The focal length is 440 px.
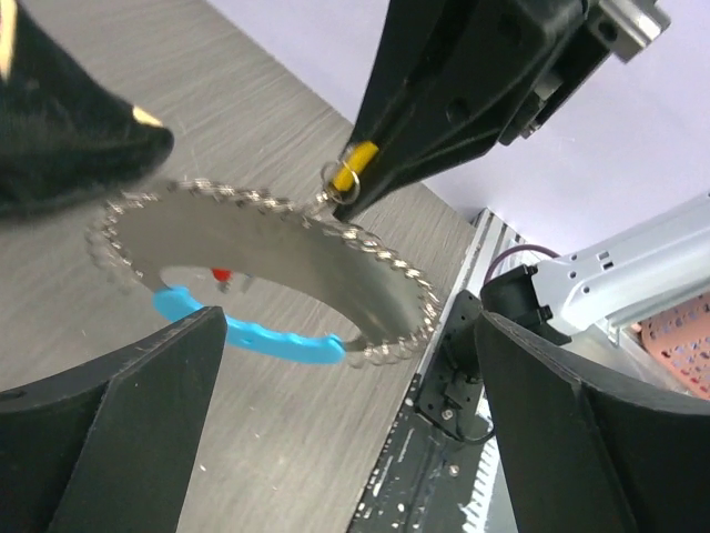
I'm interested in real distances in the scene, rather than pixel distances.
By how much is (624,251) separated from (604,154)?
321 mm

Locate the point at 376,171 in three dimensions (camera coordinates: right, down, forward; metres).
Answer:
(0.009, -0.039, 0.174)

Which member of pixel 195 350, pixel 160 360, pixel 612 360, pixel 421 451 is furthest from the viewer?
pixel 612 360

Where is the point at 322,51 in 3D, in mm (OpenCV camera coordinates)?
(-52, -343, 686)

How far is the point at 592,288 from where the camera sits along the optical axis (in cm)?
37.5

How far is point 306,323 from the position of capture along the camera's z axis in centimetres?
45.2

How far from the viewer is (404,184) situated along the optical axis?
0.204 metres

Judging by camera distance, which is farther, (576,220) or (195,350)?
(576,220)

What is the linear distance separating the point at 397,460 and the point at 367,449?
1.34 inches

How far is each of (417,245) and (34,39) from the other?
45.3cm

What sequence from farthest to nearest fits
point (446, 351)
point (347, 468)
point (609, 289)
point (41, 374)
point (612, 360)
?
point (612, 360) > point (446, 351) > point (347, 468) > point (609, 289) > point (41, 374)

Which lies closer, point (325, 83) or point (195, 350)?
point (195, 350)

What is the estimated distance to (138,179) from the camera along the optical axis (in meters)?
0.440

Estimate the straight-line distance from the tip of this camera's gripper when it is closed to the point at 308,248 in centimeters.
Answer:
6.1

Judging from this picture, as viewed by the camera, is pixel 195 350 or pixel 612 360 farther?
pixel 612 360

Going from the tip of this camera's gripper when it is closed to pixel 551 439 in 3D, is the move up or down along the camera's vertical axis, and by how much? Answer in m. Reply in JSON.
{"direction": "down", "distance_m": 0.020}

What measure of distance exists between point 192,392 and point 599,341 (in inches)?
28.90

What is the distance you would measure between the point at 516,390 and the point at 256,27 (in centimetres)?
75.5

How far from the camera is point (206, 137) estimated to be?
1.701ft

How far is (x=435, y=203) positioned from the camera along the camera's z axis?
0.681 meters

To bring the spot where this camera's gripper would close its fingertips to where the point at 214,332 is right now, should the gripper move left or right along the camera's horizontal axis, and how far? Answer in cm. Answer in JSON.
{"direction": "left", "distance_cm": 4.3}

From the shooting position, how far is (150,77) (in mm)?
523

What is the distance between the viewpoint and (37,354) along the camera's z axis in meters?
0.321

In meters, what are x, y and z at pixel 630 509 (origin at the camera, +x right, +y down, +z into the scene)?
(0.045, 0.039, 0.071)

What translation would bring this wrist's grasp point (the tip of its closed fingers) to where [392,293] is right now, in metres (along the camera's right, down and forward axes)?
(0.020, -0.005, 0.064)

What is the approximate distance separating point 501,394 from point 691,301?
2.528ft

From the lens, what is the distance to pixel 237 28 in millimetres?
667
